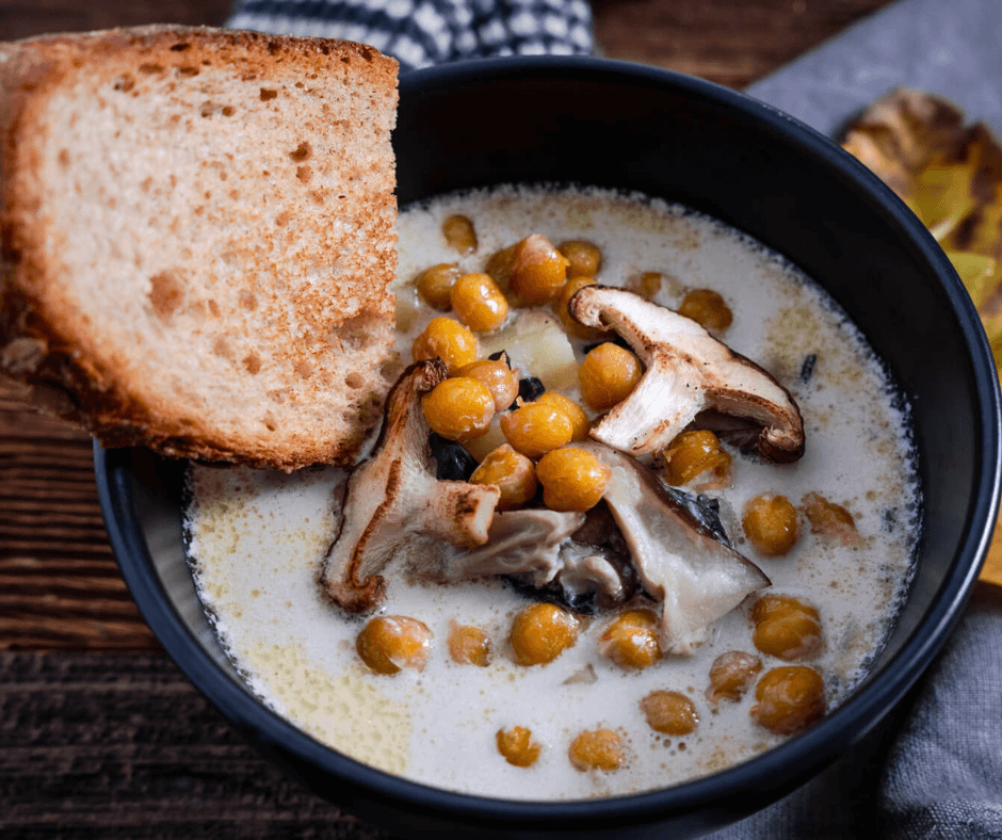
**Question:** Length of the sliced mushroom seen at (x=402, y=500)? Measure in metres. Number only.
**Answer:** 0.041

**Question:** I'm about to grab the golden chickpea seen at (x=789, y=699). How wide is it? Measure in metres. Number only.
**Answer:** 0.010

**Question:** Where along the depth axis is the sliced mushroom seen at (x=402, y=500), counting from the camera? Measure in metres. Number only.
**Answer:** 0.235

